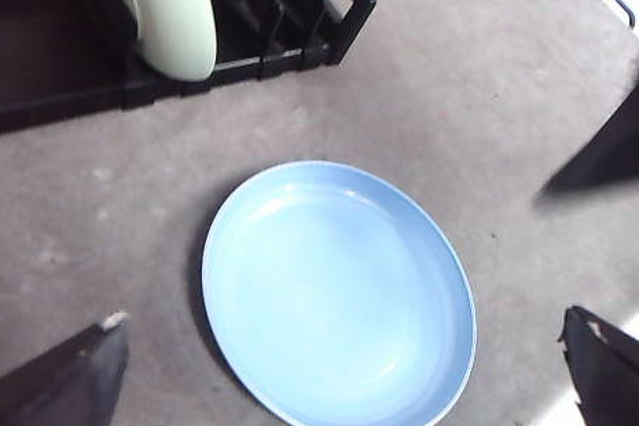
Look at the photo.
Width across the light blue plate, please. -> Roughly 19.8 centimetres
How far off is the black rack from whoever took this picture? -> Roughly 41.8 centimetres
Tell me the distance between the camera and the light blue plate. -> Roughly 42.9 centimetres
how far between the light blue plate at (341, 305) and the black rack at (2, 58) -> Roughly 28.1 centimetres
